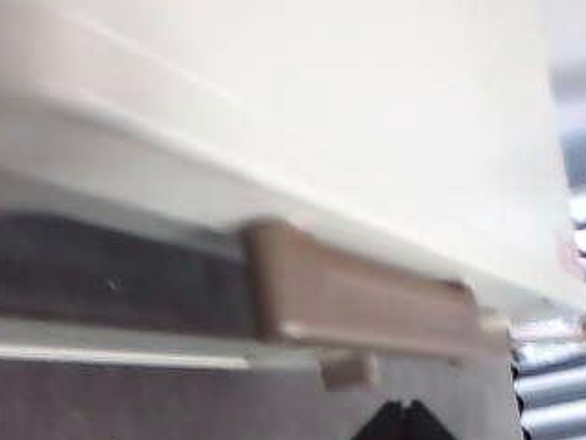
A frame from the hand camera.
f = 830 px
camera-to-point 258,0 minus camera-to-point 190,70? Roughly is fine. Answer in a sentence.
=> It's 25mm deeper.
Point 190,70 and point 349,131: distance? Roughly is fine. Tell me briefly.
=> Estimated: 58mm.
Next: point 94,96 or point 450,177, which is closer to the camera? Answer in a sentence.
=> Point 94,96 is nearer.
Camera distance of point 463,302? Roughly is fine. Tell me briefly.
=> Depth: 279mm.
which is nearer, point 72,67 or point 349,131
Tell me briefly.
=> Point 72,67, I think.
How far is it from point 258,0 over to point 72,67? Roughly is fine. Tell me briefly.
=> About 60mm apart.
